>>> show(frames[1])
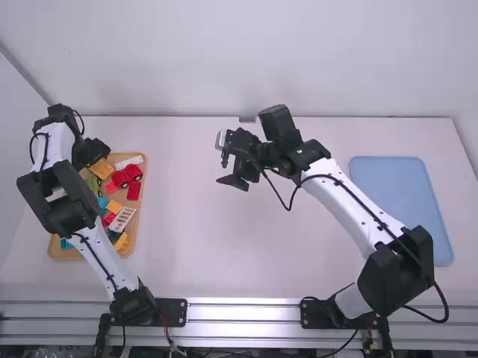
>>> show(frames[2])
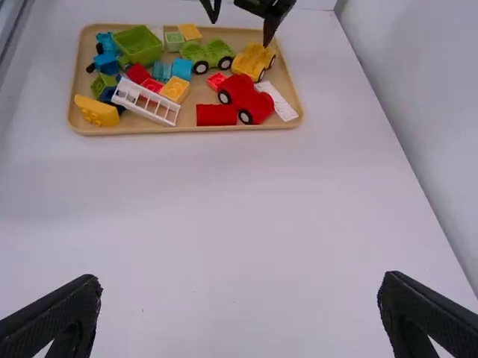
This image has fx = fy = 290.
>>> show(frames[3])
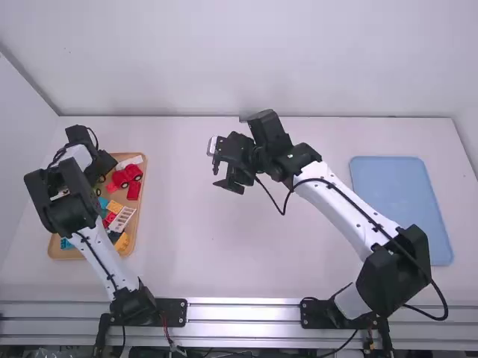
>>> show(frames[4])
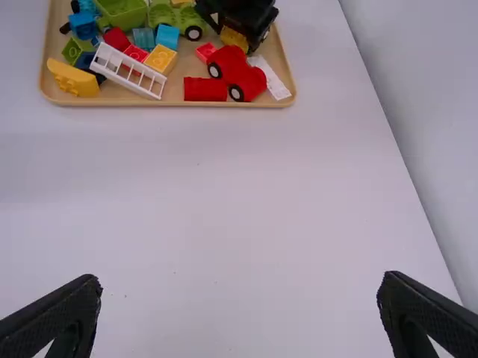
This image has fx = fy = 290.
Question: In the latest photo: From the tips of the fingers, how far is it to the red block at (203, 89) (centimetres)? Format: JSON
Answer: {"estimate_cm": 38.2}

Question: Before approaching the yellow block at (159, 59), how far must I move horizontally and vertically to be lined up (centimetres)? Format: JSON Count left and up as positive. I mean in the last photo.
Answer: {"left_cm": 12.1, "up_cm": 4.9}

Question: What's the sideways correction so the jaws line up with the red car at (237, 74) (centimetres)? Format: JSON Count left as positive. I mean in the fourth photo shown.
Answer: {"left_cm": 0.6}

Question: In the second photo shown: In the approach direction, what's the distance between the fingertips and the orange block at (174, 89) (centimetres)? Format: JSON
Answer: {"estimate_cm": 42.1}

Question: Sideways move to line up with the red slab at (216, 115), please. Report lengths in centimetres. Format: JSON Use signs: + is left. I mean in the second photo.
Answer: {"left_cm": 3.9}

